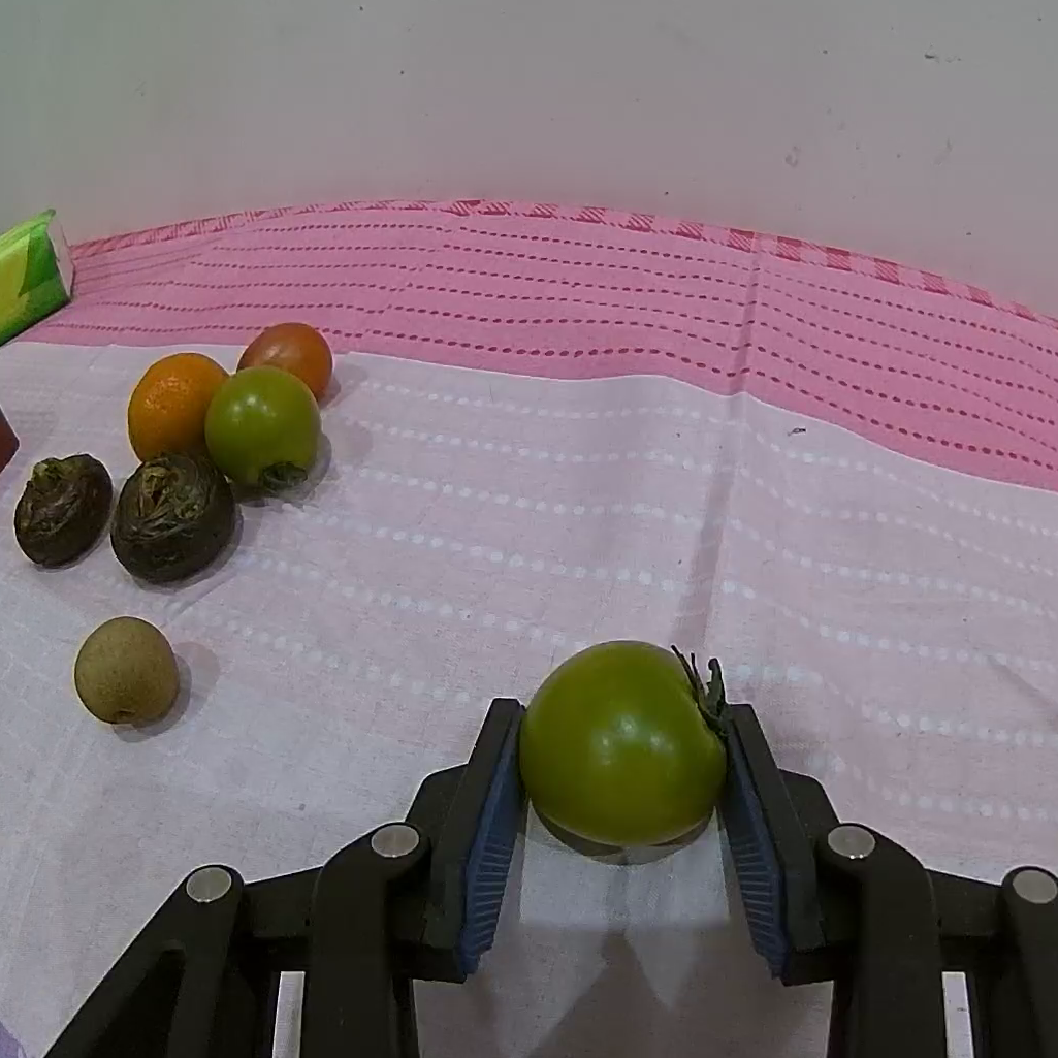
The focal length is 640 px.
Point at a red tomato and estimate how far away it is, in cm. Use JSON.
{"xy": [289, 354], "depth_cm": 17.5}
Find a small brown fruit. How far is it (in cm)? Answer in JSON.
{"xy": [124, 672], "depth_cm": 10.7}
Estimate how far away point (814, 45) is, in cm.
21.8
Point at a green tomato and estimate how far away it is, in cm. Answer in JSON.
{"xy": [623, 743], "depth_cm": 9.5}
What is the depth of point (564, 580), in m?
0.15
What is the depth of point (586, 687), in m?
0.10
